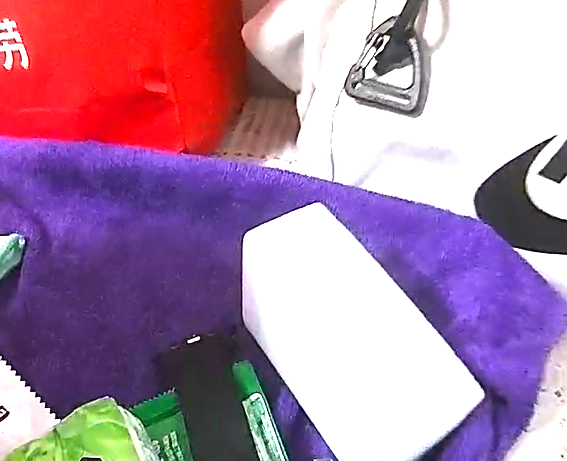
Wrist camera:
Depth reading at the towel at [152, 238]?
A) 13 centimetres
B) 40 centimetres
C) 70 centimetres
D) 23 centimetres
D)
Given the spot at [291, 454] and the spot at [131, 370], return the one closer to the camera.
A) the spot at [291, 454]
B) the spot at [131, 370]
A)
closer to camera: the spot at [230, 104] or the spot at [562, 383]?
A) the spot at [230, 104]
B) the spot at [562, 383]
B)
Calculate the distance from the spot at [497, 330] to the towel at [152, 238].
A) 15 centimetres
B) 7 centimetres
A)
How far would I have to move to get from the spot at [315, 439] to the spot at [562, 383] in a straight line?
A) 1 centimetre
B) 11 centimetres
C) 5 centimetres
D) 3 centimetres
B)
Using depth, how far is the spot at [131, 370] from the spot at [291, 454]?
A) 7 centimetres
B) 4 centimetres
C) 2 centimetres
A)
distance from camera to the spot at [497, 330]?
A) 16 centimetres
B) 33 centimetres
A)
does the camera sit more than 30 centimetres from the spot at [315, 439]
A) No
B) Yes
A)
